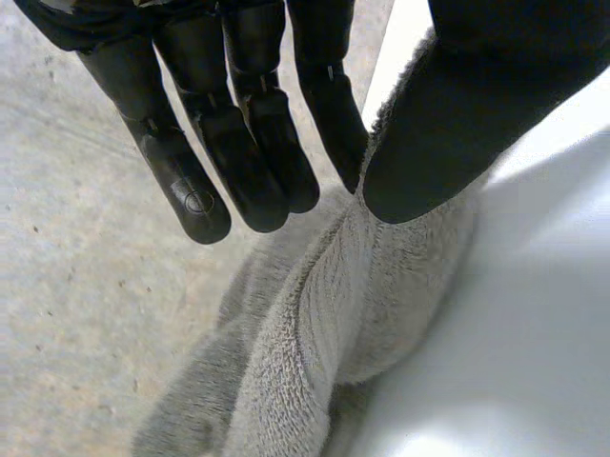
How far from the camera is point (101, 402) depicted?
367 millimetres

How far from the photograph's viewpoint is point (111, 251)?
1.386ft

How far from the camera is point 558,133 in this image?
0.512 feet

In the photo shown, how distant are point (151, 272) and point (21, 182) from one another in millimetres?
177

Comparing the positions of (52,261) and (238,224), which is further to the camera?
(238,224)

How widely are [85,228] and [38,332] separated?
11.8 centimetres

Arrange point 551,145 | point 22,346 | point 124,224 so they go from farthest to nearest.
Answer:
point 124,224
point 22,346
point 551,145

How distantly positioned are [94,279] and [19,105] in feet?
0.792

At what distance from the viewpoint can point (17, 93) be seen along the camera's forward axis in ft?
1.492

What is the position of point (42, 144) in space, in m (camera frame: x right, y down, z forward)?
(-0.314, -0.105, 0.442)

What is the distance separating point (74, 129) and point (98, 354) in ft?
0.905

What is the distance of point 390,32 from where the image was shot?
666 millimetres

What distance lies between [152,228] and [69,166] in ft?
0.404

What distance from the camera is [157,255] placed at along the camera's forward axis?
0.438 meters

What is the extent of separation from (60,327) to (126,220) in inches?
5.23

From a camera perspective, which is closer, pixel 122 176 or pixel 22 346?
pixel 22 346

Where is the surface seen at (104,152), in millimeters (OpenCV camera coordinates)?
(-251, -98, 462)

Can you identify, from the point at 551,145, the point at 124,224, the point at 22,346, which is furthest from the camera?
the point at 124,224

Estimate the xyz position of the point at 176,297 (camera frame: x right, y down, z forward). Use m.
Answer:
(-0.148, 0.075, 0.427)

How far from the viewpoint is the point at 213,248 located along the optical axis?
462 millimetres

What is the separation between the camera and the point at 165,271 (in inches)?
17.07

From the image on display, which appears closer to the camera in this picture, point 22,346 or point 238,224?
point 22,346

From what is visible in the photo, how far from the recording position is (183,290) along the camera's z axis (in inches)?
17.02
